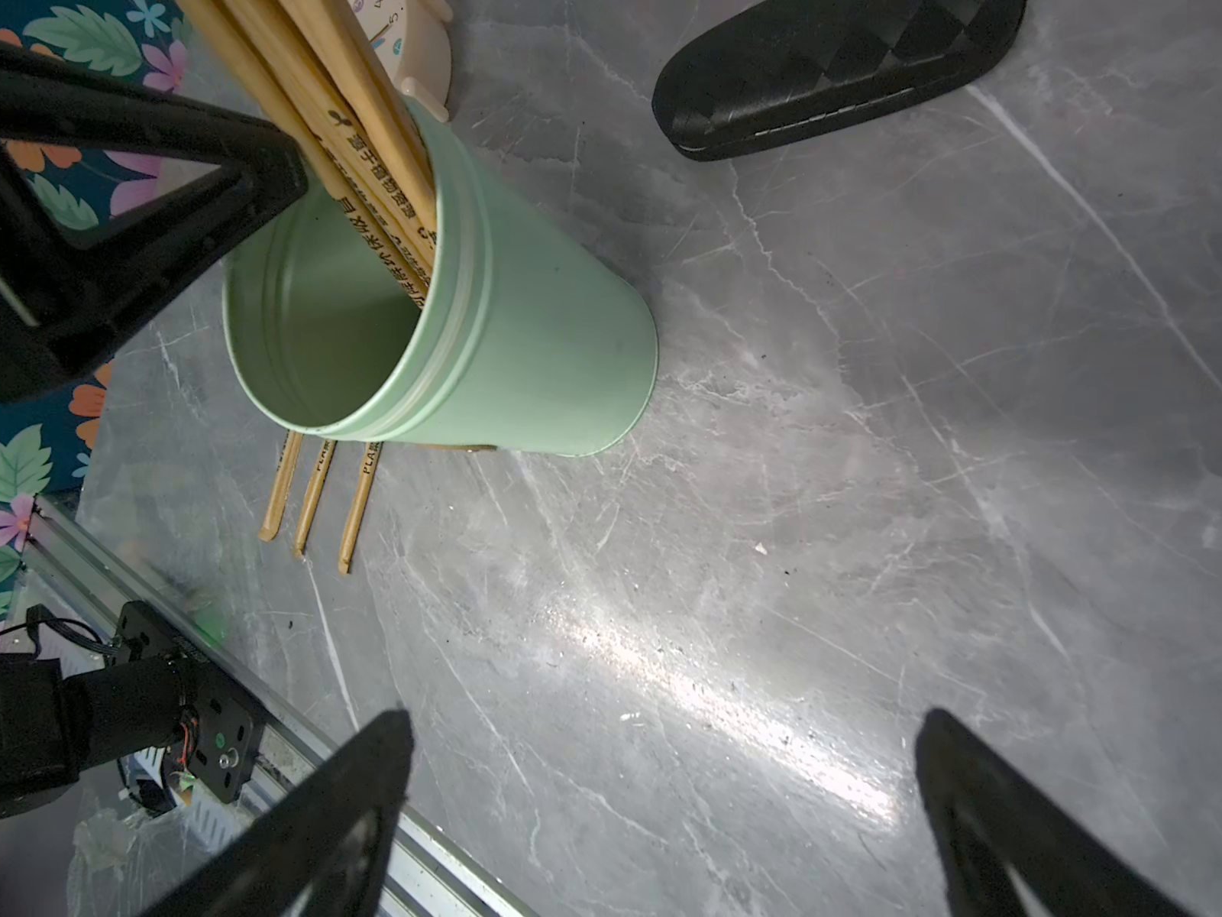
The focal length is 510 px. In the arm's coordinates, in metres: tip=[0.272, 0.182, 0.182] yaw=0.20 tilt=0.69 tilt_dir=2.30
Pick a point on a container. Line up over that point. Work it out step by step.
Container: at (520, 364)
Spot straight below the gripper: (783, 600)
Error right in the picture ≈ -0.072 m
Error up in the picture ≈ 0.088 m
Picture right, in the arm's axes = (cos(yaw), sin(yaw)) = (cos(0.20), sin(0.20)) = (0.980, 0.199)
Picture up, in the arm's axes = (-sin(yaw), cos(yaw)) = (-0.199, 0.980)
Move = error right * picture right + error up * picture up = -0.072 * (0.980, 0.199) + 0.088 * (-0.199, 0.980) = (-0.088, 0.072) m
New position = tip + move = (0.272, 0.182) + (-0.088, 0.072) = (0.184, 0.254) m
Distance to move = sqrt((-0.088)^2 + 0.072^2) = 0.114 m
Lined up already (within 0.02 m)? 0.114 >= 0.02, so no
